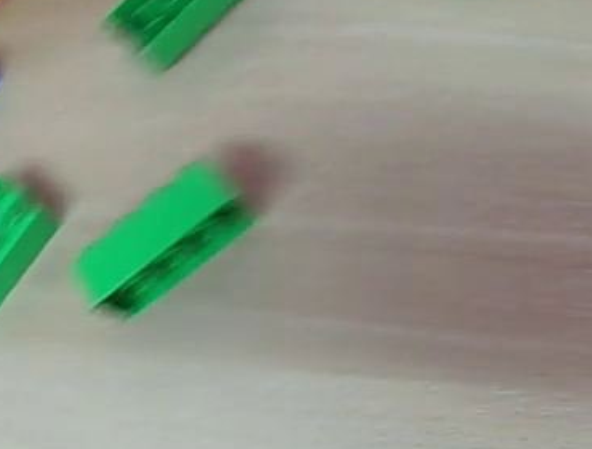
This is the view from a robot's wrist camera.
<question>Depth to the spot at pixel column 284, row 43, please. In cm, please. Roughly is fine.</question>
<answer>28 centimetres.</answer>
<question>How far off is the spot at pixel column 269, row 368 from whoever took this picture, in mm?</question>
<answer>241 millimetres.</answer>
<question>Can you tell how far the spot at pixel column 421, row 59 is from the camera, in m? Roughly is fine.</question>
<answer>0.26 metres.</answer>
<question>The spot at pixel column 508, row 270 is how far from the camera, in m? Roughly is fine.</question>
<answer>0.23 metres.</answer>
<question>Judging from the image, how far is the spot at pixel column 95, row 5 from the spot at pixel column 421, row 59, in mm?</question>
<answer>161 millimetres.</answer>
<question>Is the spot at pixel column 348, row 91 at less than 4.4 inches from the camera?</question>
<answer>No.</answer>
